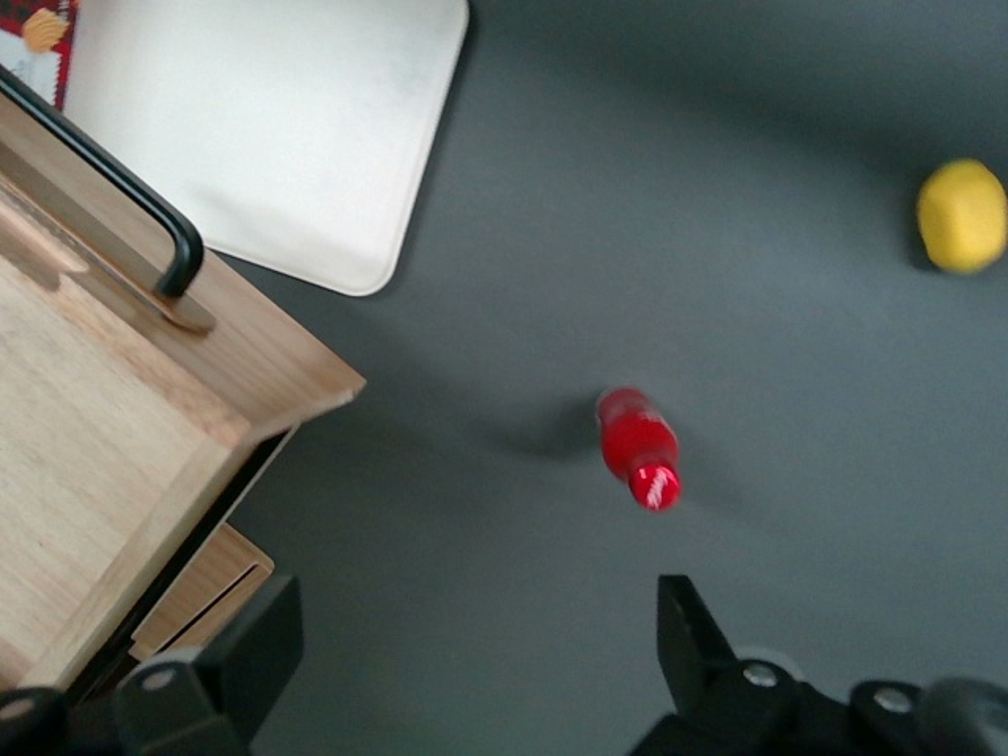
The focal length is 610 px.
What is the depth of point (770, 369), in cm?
51.8
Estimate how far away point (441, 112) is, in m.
0.498
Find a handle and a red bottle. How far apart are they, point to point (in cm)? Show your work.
Handle: at (183, 268), depth ~ 26.3 cm
Red bottle: at (638, 440), depth ~ 39.1 cm
Difference across the image ~ 24.1 cm
Depth difference = 39.1 - 26.3 = 12.8 cm
Straight-line distance = sqrt(difference across the image**2 + depth difference**2) = sqrt(24.1**2 + 12.8**2) = 27.3 cm
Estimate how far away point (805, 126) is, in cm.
48.1
